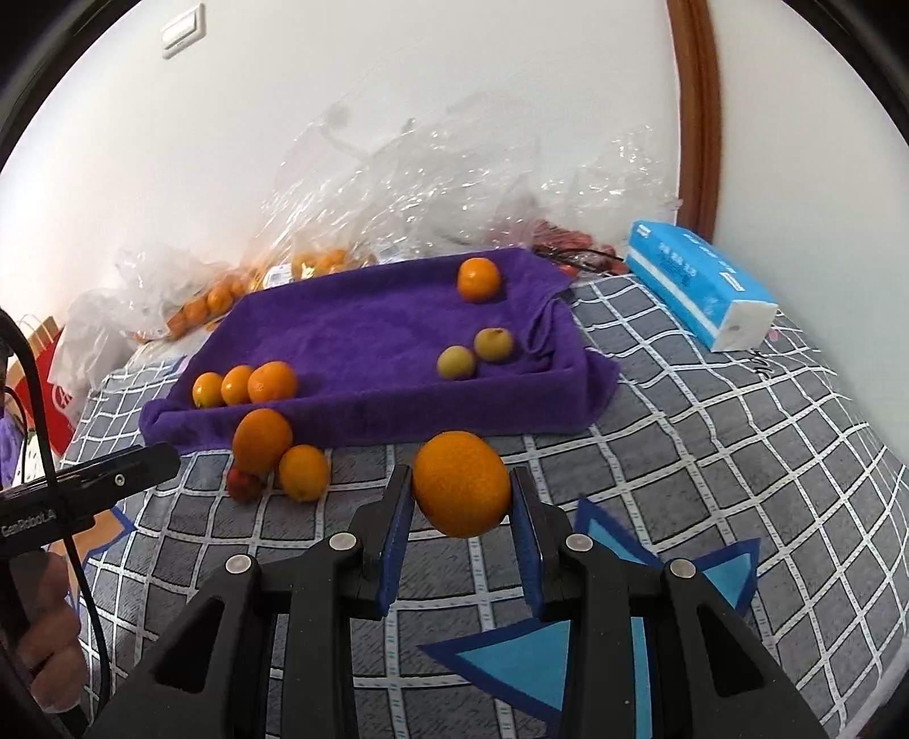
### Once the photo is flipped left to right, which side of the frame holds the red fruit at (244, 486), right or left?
Right

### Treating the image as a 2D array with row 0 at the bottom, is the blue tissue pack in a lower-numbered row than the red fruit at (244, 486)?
No

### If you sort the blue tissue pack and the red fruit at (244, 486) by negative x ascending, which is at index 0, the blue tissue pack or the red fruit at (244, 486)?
The blue tissue pack

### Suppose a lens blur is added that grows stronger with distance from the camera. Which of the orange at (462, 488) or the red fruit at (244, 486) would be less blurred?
The orange

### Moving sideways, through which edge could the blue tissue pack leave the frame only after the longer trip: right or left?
Left

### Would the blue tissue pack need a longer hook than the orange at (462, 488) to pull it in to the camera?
Yes

